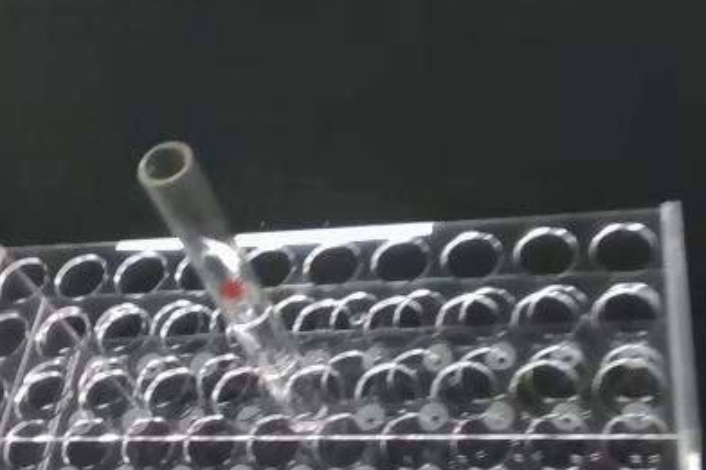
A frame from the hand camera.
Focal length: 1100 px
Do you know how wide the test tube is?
0.6 in

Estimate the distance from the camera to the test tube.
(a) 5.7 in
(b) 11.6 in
(b)

